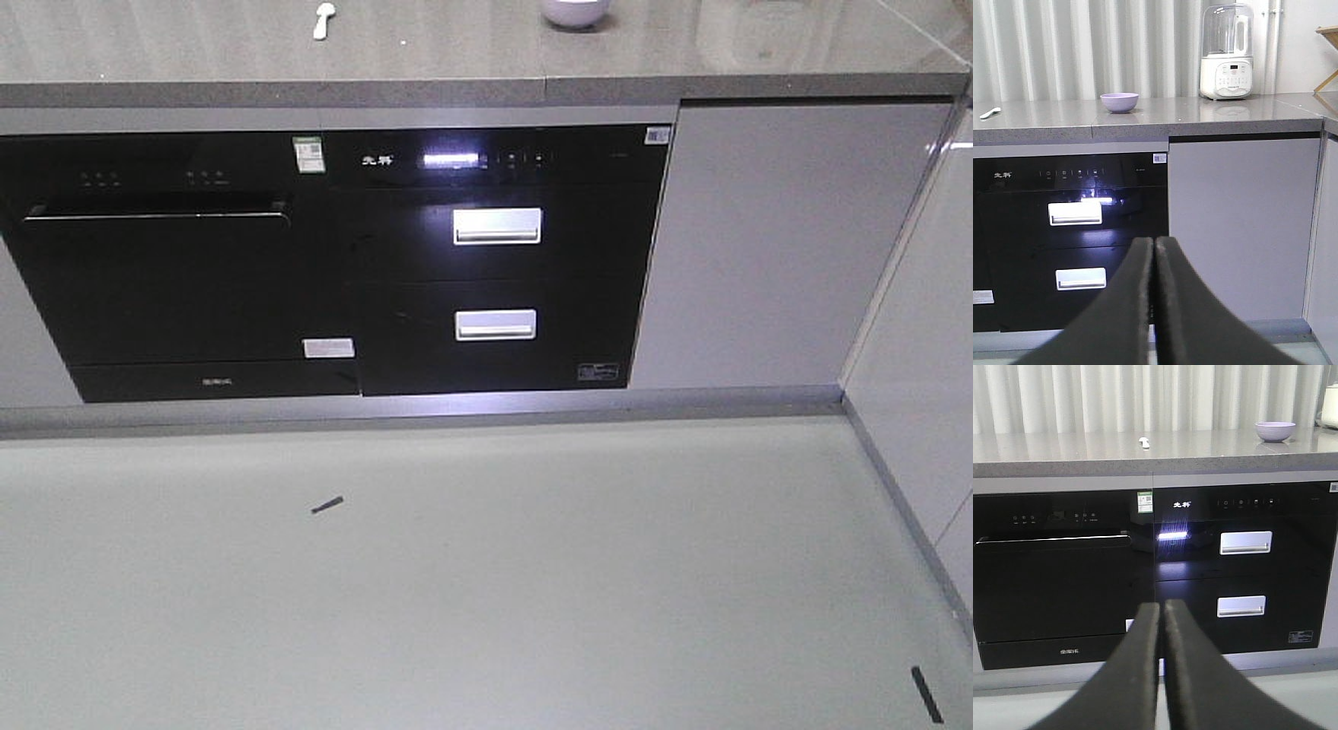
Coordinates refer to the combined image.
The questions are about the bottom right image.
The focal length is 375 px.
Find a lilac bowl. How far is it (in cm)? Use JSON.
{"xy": [1275, 431], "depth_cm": 125.3}
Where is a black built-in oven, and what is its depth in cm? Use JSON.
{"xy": [1054, 570], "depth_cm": 116.2}
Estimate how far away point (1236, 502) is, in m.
1.15
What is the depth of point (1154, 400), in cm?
163.9
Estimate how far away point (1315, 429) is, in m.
1.62
